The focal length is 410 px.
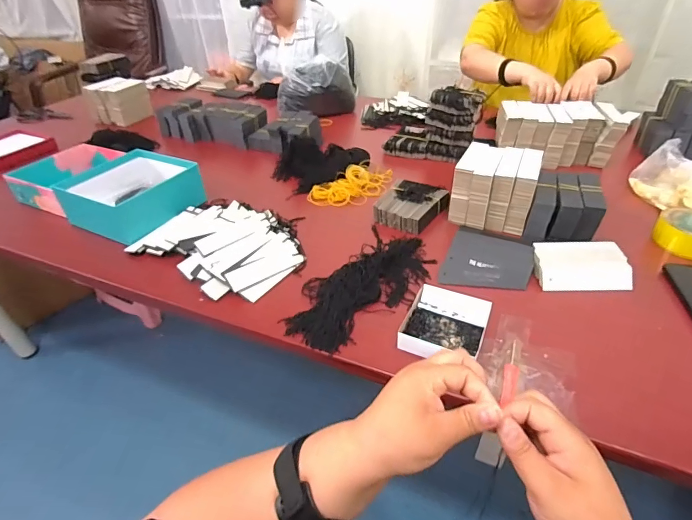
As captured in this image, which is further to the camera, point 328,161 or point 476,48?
point 476,48

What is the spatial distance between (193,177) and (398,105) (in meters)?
0.664

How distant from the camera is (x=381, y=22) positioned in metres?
1.883

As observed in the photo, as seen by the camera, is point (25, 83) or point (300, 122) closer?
point (300, 122)

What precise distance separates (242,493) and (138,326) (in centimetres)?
132.5

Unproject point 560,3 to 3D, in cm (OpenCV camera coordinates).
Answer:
(68.4, -81.9, 129.8)

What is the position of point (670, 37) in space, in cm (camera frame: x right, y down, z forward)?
(121.6, -83.3, 152.1)

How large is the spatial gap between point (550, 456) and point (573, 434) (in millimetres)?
24

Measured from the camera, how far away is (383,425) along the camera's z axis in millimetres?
315

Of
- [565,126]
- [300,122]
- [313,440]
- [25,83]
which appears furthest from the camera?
[25,83]

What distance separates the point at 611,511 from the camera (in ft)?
0.895

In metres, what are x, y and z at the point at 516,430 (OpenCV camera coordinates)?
(0.131, 0.131, 0.312)

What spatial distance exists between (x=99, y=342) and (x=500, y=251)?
4.667 ft

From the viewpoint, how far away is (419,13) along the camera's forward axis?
5.910ft

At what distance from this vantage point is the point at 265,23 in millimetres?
1729

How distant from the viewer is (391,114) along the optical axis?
120.1cm

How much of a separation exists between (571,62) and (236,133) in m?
1.108

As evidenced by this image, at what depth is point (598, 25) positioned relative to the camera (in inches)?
50.36

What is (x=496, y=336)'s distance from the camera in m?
0.536

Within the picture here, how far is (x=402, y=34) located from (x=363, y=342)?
177.9 cm

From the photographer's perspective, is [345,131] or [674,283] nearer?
[674,283]

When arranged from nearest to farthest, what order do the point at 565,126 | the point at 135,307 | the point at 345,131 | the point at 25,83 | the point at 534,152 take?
the point at 534,152
the point at 565,126
the point at 345,131
the point at 135,307
the point at 25,83

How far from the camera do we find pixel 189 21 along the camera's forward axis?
86.86 inches
